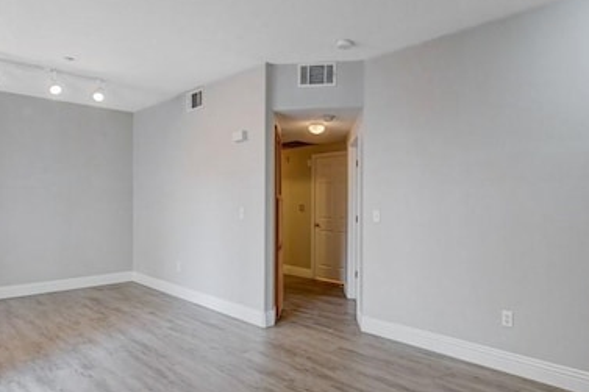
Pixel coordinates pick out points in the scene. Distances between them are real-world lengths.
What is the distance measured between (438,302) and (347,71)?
97.2 inches

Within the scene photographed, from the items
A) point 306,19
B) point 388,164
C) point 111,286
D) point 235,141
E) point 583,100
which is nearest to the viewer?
point 583,100

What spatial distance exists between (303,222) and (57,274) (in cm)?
403

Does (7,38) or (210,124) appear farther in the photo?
(210,124)

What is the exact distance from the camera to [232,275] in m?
4.56

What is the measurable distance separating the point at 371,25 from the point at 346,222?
363 cm

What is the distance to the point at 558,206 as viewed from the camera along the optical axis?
2.75 metres

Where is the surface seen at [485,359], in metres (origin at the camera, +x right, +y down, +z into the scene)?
(1.57, 1.35, 3.05)

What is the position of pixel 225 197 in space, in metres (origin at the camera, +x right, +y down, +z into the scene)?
(-0.83, 0.03, 4.69)

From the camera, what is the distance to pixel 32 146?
18.5 ft

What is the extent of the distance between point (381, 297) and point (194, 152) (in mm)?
3085

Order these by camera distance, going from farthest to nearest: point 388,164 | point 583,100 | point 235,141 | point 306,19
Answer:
point 235,141, point 388,164, point 306,19, point 583,100

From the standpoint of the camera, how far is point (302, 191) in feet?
23.8

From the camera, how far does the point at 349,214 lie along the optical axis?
553cm

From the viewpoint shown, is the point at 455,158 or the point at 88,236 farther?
the point at 88,236

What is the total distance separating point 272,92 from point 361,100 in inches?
38.2

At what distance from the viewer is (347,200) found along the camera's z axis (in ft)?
19.8

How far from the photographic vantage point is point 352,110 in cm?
415

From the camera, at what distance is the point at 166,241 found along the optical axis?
5.77 metres

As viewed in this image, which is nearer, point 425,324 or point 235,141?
point 425,324

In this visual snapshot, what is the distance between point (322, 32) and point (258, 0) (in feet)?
2.32

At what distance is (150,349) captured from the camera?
3.51 m

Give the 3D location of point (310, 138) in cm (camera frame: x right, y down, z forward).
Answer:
(25, -87, 586)
